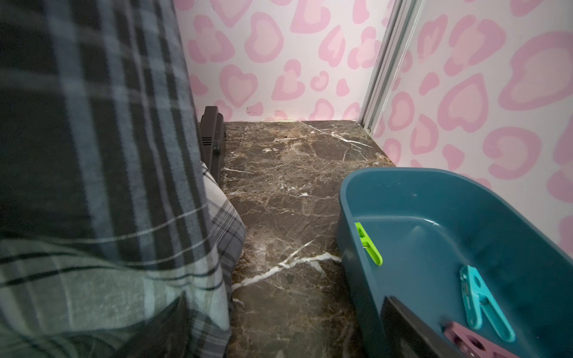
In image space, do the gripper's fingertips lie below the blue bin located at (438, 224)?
Yes.
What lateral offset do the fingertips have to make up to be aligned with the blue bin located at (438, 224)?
Right by 7 inches.
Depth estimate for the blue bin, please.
Around 9 inches.
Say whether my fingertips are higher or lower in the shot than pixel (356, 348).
Higher.
